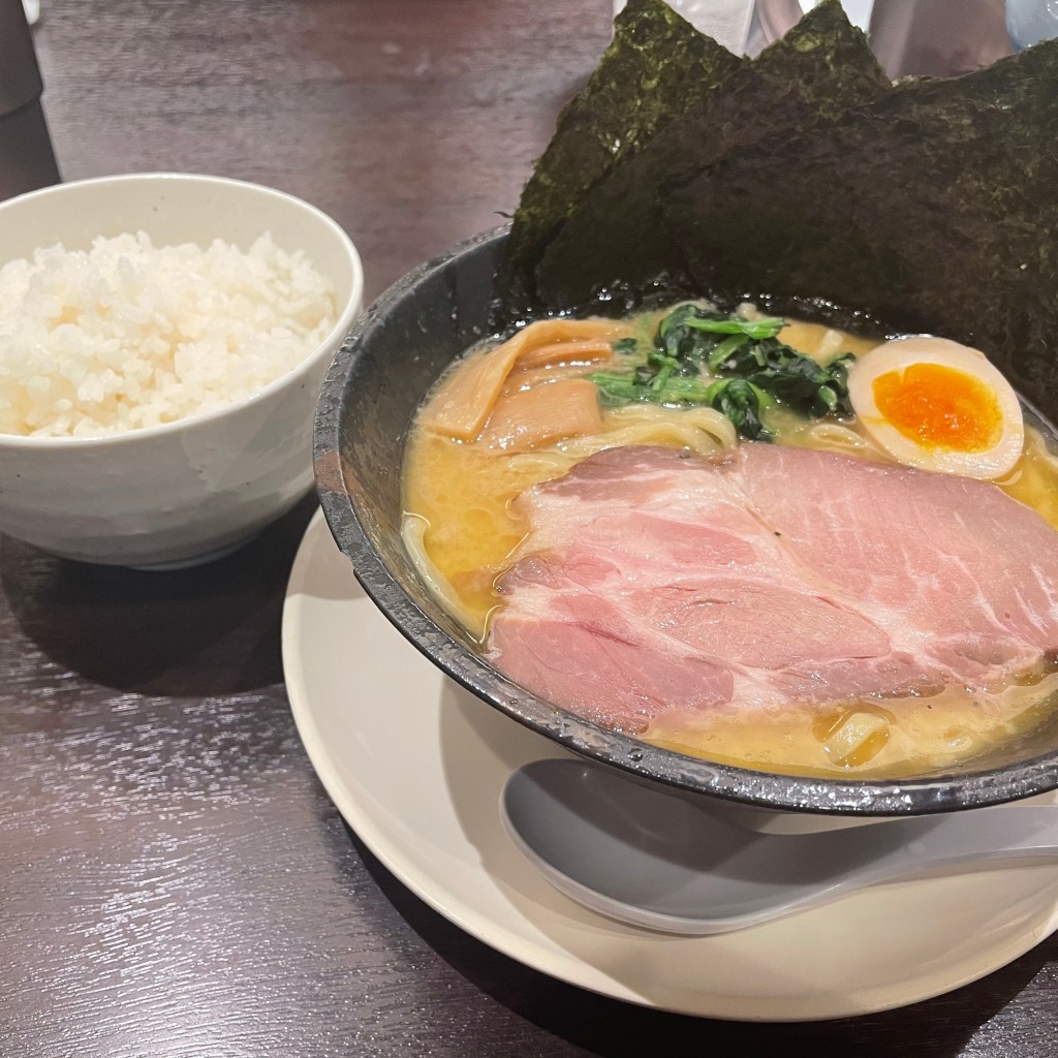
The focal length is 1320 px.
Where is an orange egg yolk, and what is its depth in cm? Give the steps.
Position in the image: (939, 407)
Edge pixels: (874, 385), (1002, 428)
Size in pixels = sqrt((1002 - 874)^2 + (428 - 385)^2) = 135 px
Actual size: about 3.5 cm
Distance = focal length * actual size / size in pixels = 1320 * 3.5 / 135 = 34.2 cm
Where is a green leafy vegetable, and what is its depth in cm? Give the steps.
Position in the image: (733, 358)
Edge pixels: (590, 375), (846, 383)
Size in pixels = sqrt((846 - 590)^2 + (383 - 375)^2) = 256 px
Actual size: about 6.9 cm
Distance = focal length * actual size / size in pixels = 1320 * 6.9 / 256 = 35.6 cm
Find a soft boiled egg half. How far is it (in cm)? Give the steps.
Position in the image: (937, 407)
Edge pixels: (850, 365), (1020, 447)
Size in pixels = sqrt((1020 - 850)^2 + (447 - 365)^2) = 189 px
Actual size: about 4.9 cm
Distance = focal length * actual size / size in pixels = 1320 * 4.9 / 189 = 34.2 cm
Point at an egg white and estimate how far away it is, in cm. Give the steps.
Position in the image: (908, 444)
Edge pixels: (854, 362), (1020, 450)
Size in pixels = sqrt((1020 - 854)^2 + (450 - 362)^2) = 188 px
Actual size: about 4.9 cm
Distance = focal length * actual size / size in pixels = 1320 * 4.9 / 188 = 34.4 cm
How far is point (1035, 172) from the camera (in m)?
0.331
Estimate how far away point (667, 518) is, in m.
0.306
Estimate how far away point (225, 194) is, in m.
0.389
